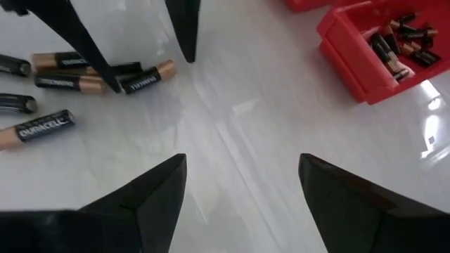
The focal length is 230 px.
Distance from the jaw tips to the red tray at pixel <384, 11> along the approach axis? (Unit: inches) approx. 7.7 inches
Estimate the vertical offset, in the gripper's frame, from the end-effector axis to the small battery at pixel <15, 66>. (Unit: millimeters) up: 37 millimeters
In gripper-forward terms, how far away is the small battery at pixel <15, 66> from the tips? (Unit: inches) approx. 3.3 inches
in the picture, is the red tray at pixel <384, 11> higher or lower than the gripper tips higher
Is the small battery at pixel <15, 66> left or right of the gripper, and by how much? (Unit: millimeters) left: 172 millimeters
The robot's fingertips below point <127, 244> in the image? no
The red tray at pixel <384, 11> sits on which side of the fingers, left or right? right
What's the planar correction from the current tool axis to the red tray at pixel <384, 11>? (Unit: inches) right: 6.9 inches and up: 3.4 inches
